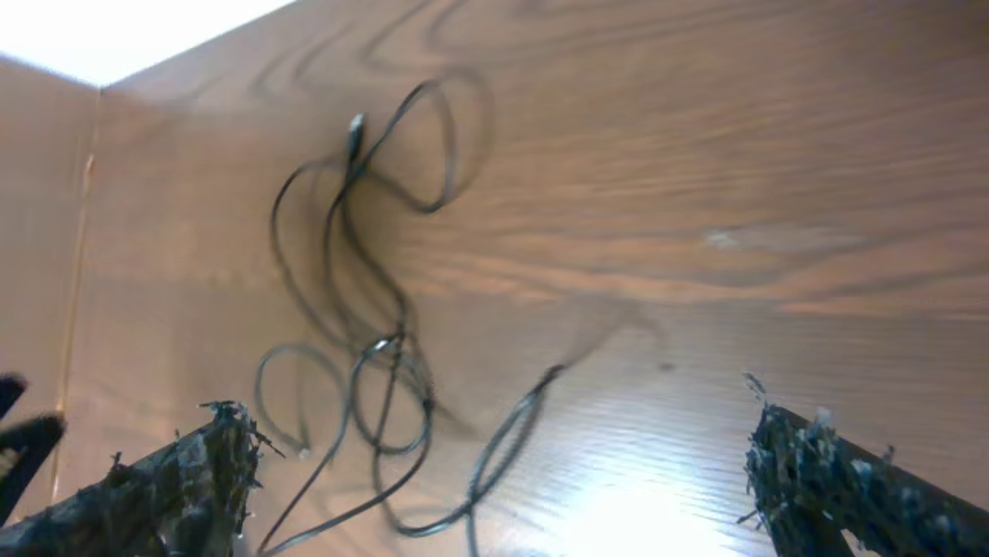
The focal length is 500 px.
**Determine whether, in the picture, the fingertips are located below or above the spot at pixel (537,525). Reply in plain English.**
The fingertips appear above the spot at pixel (537,525) in the picture.

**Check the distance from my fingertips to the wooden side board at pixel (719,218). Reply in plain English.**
approx 28.7 centimetres

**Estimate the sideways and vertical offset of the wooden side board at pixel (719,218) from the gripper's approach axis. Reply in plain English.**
Move 14.9 centimetres to the right and 3.1 centimetres down.

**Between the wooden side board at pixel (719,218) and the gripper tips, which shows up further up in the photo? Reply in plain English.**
In the photo, the wooden side board at pixel (719,218) appears further up.

